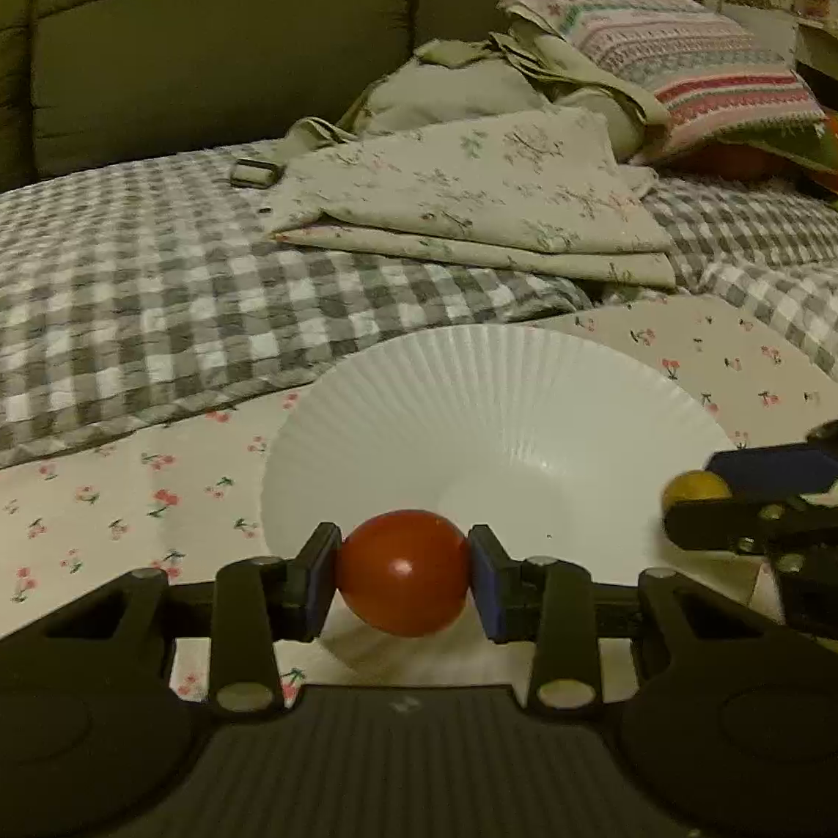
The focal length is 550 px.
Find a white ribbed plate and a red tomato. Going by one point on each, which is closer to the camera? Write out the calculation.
White ribbed plate: at (540, 435), depth ≈ 26.9 cm
Red tomato: at (402, 568), depth ≈ 12.7 cm
Compare the depths: 12.7 < 26.9
Closer to the camera: red tomato
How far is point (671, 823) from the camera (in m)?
0.037
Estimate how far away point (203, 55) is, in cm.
59.0
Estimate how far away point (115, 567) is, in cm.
21.8
